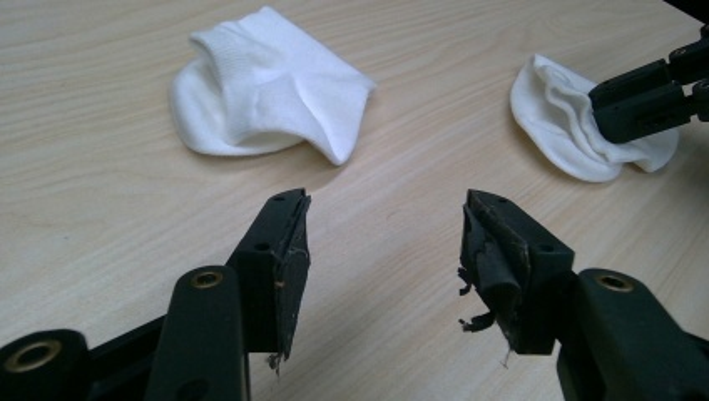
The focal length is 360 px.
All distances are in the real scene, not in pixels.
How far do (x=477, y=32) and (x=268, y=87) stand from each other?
0.648 ft

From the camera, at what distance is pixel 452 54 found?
258mm

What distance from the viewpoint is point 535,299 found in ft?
0.238

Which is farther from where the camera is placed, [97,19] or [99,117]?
[97,19]

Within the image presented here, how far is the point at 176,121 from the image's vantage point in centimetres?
16.6

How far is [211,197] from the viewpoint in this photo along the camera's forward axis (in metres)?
0.152

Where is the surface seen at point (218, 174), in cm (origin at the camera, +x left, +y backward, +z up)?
(6.0, -15.9, 1.2)

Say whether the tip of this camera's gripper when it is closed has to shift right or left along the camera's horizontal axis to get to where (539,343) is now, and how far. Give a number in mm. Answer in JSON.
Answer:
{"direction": "right", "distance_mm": 29}

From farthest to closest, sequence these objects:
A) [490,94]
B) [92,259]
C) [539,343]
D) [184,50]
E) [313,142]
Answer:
[490,94]
[184,50]
[313,142]
[92,259]
[539,343]

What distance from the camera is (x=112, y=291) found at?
0.123 m

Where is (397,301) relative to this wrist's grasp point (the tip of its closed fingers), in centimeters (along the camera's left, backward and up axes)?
(-0.7, -2.9, -3.2)

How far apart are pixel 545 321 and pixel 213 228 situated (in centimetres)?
11.9

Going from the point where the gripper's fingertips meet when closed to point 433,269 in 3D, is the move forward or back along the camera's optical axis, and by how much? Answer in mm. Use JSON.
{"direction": "forward", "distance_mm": 41}

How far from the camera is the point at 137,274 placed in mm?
128

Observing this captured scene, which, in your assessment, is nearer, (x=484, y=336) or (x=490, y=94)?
(x=484, y=336)

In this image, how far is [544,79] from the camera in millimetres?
235

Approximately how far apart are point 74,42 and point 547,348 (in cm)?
24.4

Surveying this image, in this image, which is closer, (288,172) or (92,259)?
(92,259)

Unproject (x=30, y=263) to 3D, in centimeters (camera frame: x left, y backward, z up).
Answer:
(11.0, -12.3, -2.1)

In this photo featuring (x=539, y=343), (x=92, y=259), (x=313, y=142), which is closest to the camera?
(x=539, y=343)

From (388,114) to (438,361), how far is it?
5.15 inches

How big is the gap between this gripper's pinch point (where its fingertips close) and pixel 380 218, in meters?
0.050

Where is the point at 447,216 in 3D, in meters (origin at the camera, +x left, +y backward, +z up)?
(-0.044, -0.172, -0.007)

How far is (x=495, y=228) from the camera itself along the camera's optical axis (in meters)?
0.085

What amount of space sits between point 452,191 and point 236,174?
0.340 feet

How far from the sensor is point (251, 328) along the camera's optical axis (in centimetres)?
7.5
